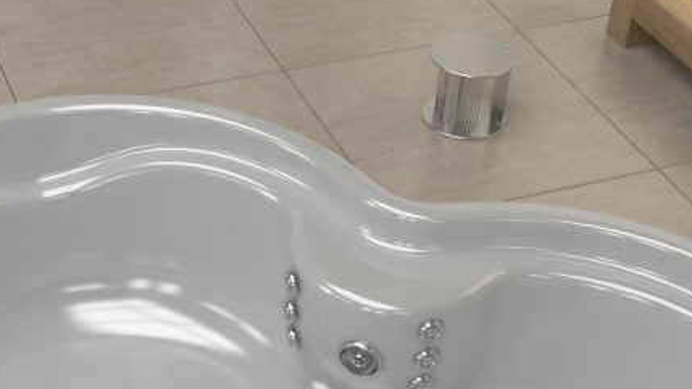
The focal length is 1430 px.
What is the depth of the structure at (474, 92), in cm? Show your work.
Endpoints: (468, 32), (468, 138)
Real size ≈ 18.9 cm
Size in the image = 138 - 32 = 106 px
Distance = focal length · real size / size in the image = 1430 · 18.9 / 106 = 255.0 cm
